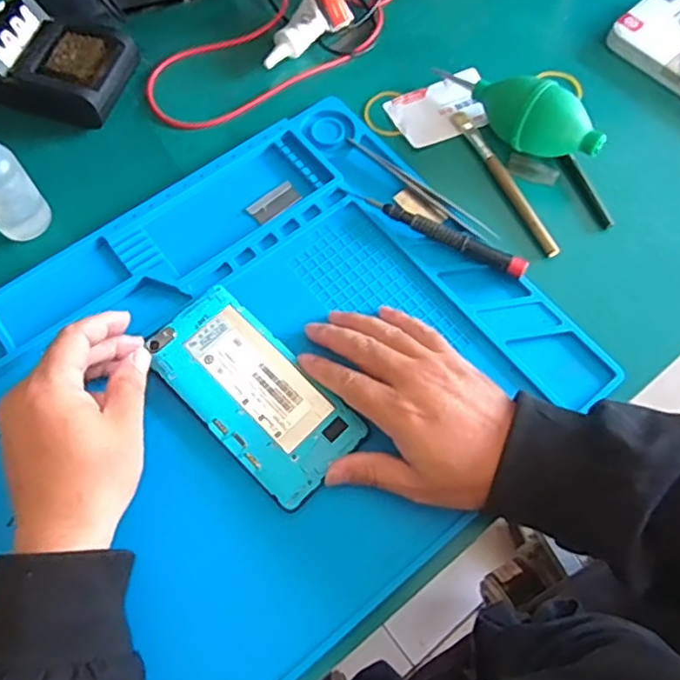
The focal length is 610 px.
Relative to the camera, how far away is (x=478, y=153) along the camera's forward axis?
46.3 centimetres

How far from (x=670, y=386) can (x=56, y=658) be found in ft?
4.834

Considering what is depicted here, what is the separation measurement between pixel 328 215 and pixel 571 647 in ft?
1.352

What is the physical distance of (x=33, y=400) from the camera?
301 mm

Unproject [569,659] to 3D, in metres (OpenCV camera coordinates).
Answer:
(0.189, 0.264, 0.515)

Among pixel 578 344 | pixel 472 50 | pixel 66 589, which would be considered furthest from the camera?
pixel 472 50

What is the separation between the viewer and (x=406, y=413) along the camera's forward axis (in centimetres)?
34.0

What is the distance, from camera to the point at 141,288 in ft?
1.338

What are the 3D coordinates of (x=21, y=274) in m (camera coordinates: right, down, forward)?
(-0.218, -0.046, 0.416)

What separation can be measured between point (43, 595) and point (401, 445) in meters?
0.189

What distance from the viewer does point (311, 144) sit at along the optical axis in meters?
0.456

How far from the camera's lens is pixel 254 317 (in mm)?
401

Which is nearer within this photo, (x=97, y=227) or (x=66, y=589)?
(x=66, y=589)

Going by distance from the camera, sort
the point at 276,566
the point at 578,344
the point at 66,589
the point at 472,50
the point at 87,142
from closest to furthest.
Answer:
the point at 66,589 → the point at 276,566 → the point at 578,344 → the point at 87,142 → the point at 472,50

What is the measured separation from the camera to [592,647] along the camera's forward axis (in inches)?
20.44

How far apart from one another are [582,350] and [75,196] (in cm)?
37.4

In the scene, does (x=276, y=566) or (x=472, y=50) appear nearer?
(x=276, y=566)

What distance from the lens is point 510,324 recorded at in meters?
0.409

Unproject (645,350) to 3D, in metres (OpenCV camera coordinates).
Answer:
(0.200, 0.006, 0.403)

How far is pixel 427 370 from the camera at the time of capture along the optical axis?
355 millimetres

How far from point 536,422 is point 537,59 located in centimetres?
34.2

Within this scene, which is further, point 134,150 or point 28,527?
point 134,150

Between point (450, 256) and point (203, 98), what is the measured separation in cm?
23.6
